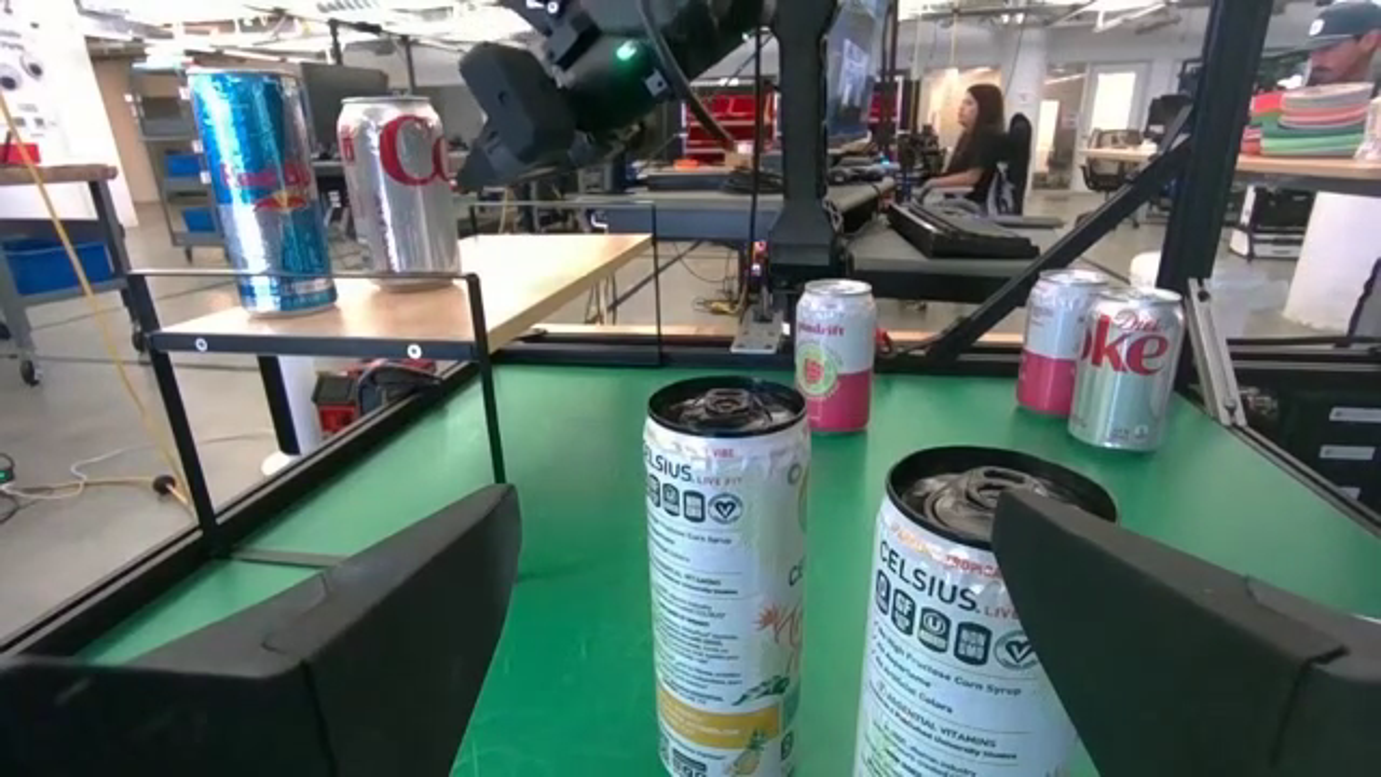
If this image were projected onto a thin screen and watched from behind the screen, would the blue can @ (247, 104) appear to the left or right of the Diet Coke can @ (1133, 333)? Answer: right
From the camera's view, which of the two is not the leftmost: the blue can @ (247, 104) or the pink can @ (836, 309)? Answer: the pink can
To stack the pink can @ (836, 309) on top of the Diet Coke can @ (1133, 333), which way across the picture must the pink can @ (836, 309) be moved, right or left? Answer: right
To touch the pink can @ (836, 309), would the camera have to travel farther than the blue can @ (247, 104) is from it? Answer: yes
